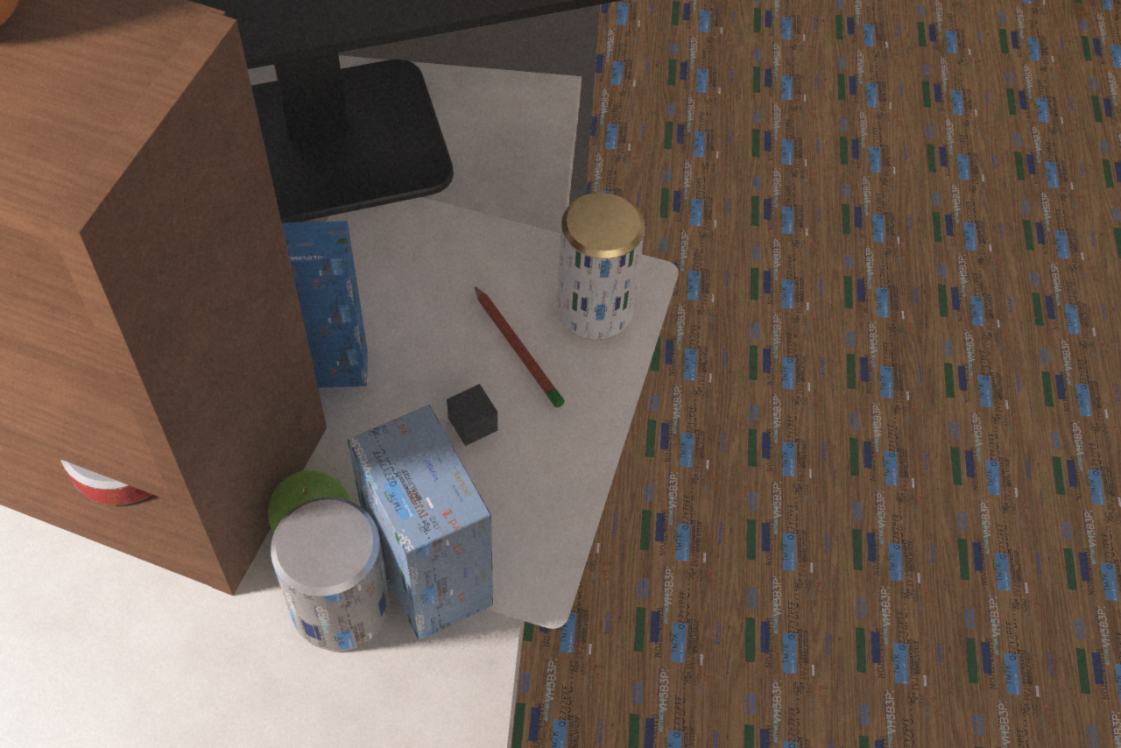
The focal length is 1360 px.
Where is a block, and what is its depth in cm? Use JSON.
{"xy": [472, 414], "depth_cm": 108.2}
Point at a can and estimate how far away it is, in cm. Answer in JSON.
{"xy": [332, 573], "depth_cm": 91.9}
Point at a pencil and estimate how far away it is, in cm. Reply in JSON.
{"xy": [520, 349], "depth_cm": 114.2}
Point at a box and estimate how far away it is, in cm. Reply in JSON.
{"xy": [426, 520], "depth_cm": 89.5}
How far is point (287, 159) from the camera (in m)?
1.24
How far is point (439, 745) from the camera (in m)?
0.97
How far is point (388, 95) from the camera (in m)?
1.29
